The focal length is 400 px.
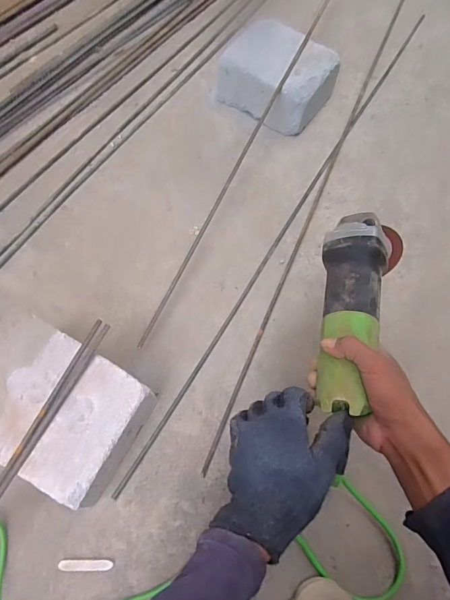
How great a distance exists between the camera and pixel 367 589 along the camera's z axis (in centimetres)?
50.9

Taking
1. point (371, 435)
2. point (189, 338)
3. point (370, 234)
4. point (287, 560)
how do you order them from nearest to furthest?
1. point (371, 435)
2. point (370, 234)
3. point (287, 560)
4. point (189, 338)

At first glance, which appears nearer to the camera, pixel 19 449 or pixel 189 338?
pixel 19 449

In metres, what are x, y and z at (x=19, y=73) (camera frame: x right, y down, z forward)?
(-0.461, -0.508, 0.905)

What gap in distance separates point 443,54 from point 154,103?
72.4 centimetres

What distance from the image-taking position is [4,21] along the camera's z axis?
0.97 m

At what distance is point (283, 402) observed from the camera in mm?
387

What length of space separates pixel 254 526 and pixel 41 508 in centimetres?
35.9

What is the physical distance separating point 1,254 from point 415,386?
2.360 ft

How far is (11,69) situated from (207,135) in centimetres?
49.5

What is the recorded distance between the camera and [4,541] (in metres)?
0.52

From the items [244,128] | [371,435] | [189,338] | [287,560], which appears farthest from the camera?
[244,128]

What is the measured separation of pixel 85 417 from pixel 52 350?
10.1 centimetres

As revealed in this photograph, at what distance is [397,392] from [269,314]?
1.021 ft

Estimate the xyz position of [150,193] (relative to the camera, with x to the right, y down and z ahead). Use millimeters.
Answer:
(-138, -196, 748)

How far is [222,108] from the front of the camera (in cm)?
87.0

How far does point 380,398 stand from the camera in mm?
375

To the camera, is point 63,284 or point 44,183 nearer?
point 63,284

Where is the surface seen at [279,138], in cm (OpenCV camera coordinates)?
(11.3, -33.2, 83.2)

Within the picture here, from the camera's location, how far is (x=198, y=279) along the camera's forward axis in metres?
0.69

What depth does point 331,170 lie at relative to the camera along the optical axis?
805mm

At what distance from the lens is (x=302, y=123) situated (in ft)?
2.70

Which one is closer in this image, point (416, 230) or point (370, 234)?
point (370, 234)
